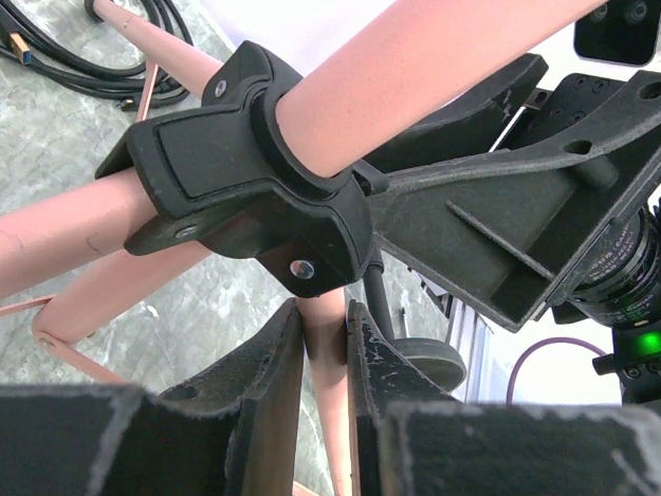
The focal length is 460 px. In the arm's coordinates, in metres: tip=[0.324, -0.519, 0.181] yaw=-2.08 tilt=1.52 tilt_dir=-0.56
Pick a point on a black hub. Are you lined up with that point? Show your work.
Black hub: at (257, 180)
Where the gripper would land if lowered vertically: (107, 410)
Offset right in the image ≈ -0.057 m, after correcting for the viewing angle (in raw pixels, the point is right of the landing spot)
Offset up in the image ≈ -0.010 m, after correcting for the viewing angle (in raw pixels, the point is above the landing spot)
Image right, in the arm's axes = (cos(yaw), sin(yaw)) = (cos(-2.08), sin(-2.08)) = (-0.487, -0.873)
Image up, in the arm's axes = (-sin(yaw), cos(yaw)) = (0.873, -0.487)
Move = offset right · image right + offset up · image up = -0.057 · (-0.487, -0.873) + (-0.010) · (0.873, -0.487) = (0.019, 0.055) m
New position = tip + move = (0.324, -0.519) + (0.019, 0.055) = (0.343, -0.464) m
Length of the move = √(0.019² + 0.055²) = 0.058 m
Lined up (within 0.02 m)? 0.058 ≥ 0.02, so no
